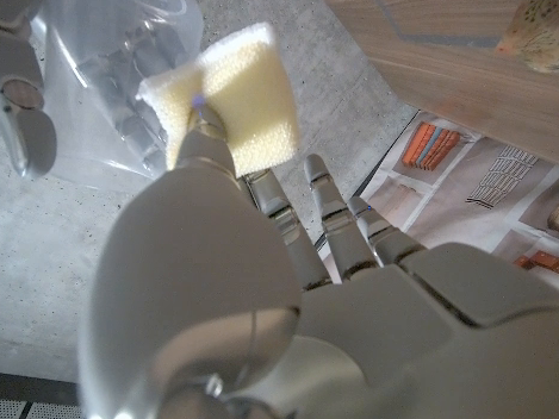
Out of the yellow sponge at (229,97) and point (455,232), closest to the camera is the yellow sponge at (229,97).
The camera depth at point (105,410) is 3.7cm.
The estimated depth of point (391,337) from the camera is 5.4cm.
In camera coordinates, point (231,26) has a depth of 63.8cm.
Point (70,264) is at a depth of 83.1cm.
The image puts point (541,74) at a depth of 32.0cm.
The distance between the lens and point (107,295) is 4.4cm.
